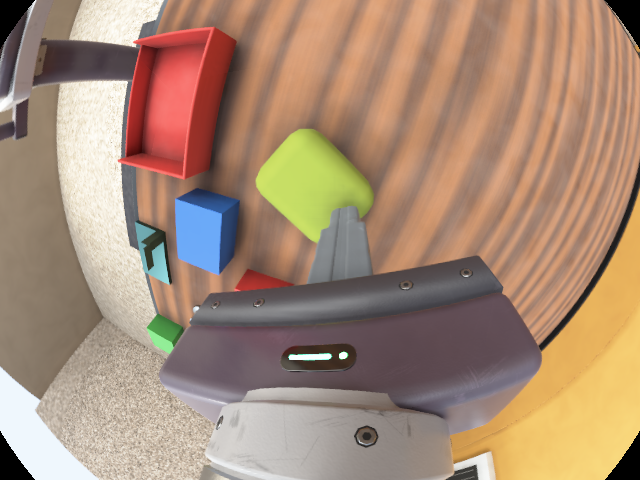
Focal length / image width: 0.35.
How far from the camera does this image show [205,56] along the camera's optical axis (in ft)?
0.454

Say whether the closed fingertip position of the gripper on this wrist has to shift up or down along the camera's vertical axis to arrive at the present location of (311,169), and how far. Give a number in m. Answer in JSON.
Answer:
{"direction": "up", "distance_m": 0.041}

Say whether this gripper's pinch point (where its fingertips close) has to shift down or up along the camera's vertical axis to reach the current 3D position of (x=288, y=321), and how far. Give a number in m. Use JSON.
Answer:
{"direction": "down", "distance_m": 0.041}

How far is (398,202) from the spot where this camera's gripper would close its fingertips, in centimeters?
8.6

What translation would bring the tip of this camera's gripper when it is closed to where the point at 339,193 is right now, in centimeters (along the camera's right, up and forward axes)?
(-0.6, 2.3, 0.0)

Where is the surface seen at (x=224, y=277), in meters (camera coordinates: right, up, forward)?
(-0.146, -0.057, 0.319)

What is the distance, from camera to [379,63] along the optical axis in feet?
0.553

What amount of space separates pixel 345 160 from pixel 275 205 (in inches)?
2.95

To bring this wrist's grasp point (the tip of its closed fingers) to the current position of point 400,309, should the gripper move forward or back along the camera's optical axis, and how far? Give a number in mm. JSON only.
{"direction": "back", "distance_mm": 126}

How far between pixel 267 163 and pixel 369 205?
0.318 feet

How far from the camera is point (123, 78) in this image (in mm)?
283

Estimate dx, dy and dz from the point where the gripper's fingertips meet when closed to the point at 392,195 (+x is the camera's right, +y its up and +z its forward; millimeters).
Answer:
(57, 32, 49)

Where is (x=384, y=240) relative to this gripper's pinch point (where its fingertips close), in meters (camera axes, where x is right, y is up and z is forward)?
(0.054, -0.017, 0.075)

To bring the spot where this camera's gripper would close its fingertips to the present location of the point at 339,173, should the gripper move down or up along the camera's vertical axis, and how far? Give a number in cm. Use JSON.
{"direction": "up", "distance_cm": 3.8}

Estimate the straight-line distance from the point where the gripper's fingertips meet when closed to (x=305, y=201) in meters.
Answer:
0.039

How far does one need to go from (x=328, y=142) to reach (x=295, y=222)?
7.8 cm

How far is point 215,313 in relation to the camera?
76mm

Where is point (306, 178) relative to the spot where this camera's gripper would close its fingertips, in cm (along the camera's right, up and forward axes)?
(-3.3, 3.5, -0.3)

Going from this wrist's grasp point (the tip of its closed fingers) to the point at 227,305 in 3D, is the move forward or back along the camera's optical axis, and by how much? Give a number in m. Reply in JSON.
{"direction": "back", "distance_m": 0.105}

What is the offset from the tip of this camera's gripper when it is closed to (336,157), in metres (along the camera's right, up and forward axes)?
(-0.009, 0.053, -0.006)
